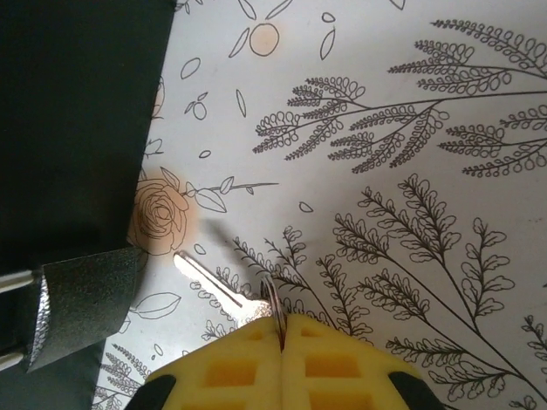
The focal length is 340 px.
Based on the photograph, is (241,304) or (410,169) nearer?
(410,169)

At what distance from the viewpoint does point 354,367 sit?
70 mm

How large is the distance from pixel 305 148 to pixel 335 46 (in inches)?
1.08

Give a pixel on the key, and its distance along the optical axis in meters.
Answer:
(213, 278), 0.107 meters

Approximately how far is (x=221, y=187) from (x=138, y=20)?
5.3 cm

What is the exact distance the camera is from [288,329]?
81 millimetres

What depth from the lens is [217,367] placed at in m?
0.071

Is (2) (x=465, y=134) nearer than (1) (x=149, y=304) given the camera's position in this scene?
Yes

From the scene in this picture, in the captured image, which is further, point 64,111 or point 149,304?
point 149,304

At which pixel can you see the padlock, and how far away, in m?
[82,304], 0.093 m

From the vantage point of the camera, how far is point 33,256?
0.284ft

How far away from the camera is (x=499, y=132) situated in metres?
0.075

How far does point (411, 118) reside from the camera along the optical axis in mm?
82

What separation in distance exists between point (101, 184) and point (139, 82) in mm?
33

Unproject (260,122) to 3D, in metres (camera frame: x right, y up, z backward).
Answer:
(-0.004, 0.024, -0.098)

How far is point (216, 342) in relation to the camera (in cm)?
7.7

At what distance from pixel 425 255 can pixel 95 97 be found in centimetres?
9.5

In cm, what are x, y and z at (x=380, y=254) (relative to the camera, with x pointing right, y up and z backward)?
(2.7, -1.3, -8.7)

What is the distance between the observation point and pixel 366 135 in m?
0.086
